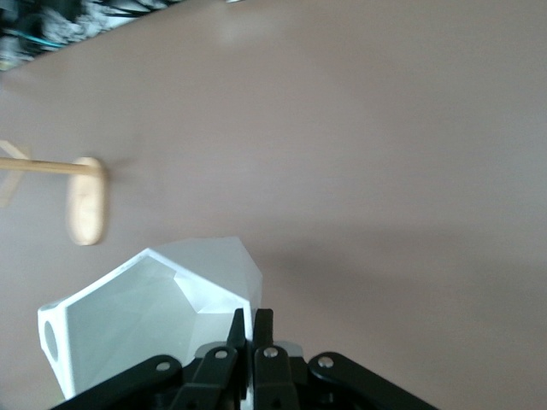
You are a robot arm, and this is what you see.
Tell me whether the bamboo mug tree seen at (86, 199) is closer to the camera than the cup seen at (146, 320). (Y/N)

N

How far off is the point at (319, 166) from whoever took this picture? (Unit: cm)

approx. 47.4 centimeters

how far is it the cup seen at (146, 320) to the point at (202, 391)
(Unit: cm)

approx. 11.9 centimeters

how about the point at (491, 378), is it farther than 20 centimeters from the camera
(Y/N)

Y

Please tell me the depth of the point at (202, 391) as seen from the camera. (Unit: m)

approx. 0.090 meters

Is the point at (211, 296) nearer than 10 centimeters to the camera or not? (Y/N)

N

